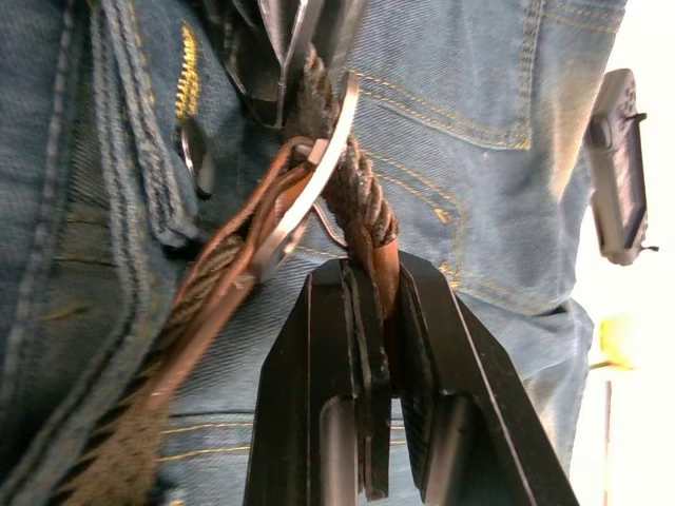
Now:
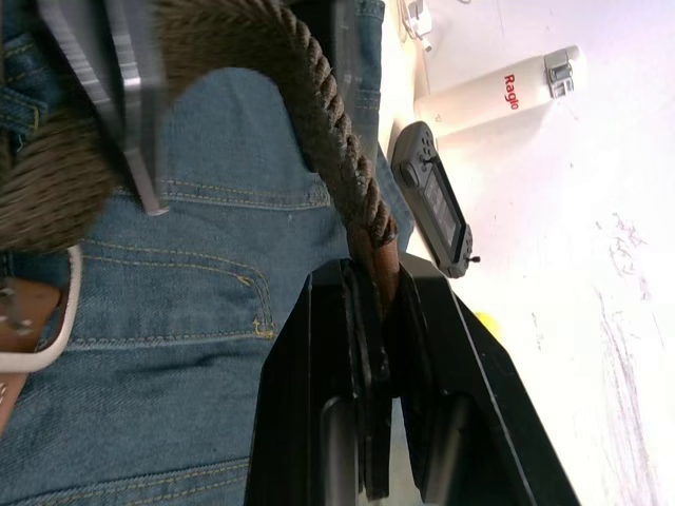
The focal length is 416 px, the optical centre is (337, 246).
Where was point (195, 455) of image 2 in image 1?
hidden
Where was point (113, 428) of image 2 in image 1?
hidden
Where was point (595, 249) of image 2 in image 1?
out of view
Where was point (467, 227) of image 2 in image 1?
[646, 209]
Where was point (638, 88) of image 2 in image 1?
out of view
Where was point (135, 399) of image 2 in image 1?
hidden
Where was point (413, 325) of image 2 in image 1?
on the gripper
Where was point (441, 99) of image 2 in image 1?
[649, 46]
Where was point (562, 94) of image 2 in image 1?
out of view
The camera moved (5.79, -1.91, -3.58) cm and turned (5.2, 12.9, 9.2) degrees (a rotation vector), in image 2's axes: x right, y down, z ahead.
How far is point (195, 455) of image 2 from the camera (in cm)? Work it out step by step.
In image 1: hidden, so can't triangulate
Depth by eye: about 21.3 cm
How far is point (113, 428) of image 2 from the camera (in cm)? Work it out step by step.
In image 1: hidden, so can't triangulate
Depth by eye: about 17.9 cm
